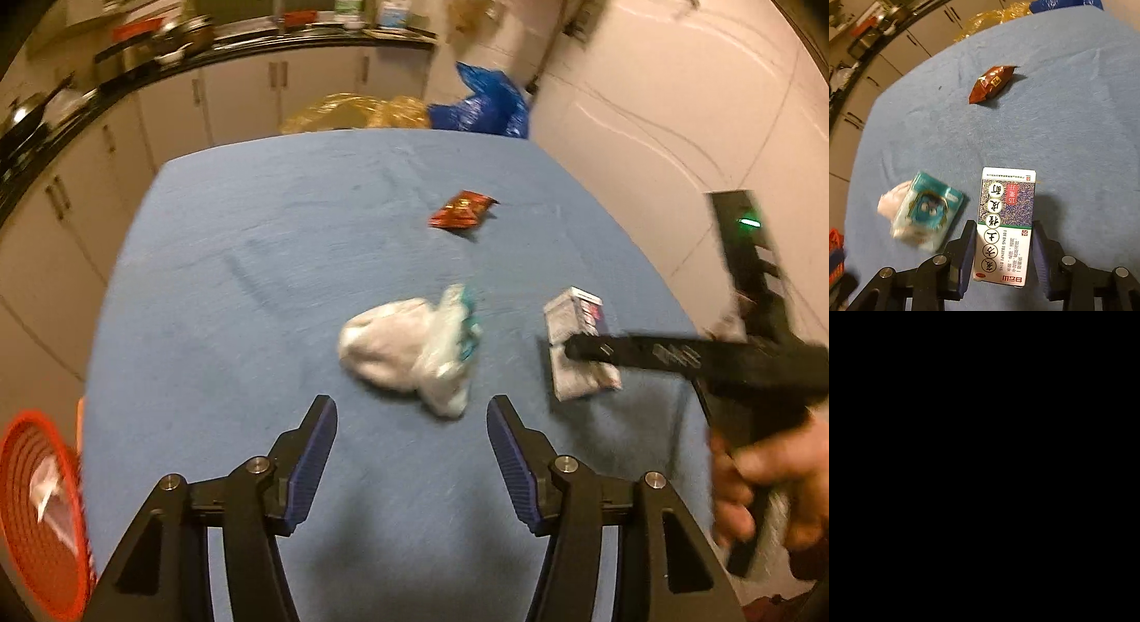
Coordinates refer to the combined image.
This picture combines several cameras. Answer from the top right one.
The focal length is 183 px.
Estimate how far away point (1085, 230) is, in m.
0.147
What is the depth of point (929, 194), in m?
0.170
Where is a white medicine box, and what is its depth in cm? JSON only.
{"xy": [1005, 226], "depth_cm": 10.5}
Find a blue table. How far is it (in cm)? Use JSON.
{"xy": [1109, 136], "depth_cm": 16.5}
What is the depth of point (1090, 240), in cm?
14.2
